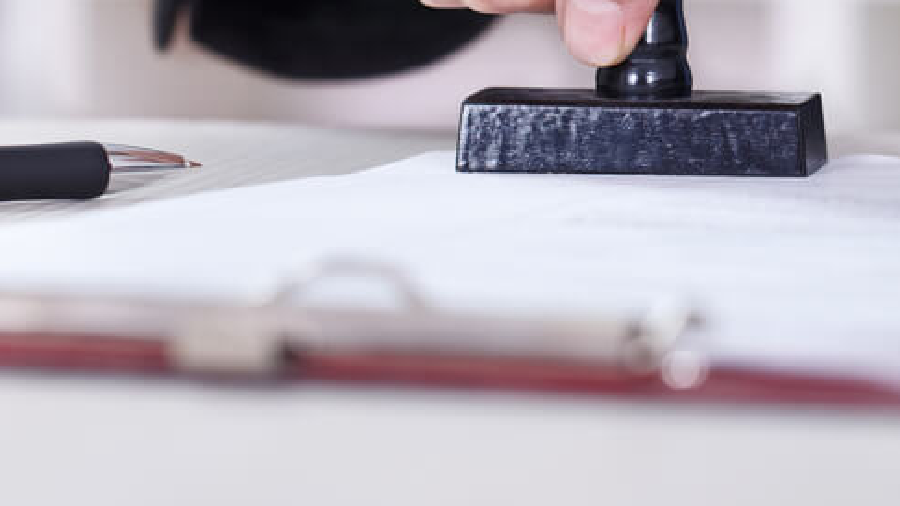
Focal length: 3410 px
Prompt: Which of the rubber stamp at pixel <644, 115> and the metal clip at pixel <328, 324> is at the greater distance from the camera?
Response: The rubber stamp

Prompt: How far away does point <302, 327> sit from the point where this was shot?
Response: 0.448 meters

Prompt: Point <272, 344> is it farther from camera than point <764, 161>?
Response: No

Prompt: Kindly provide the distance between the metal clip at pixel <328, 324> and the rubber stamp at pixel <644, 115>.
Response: 0.175 meters

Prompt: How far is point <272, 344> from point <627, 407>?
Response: 0.048 meters

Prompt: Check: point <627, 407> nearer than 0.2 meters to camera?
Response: No

